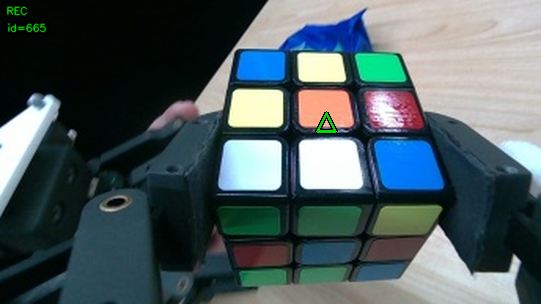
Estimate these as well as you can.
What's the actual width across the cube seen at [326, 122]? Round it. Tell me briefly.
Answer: Width-wise, the cube seen at [326, 122] comes in at 6 cm.
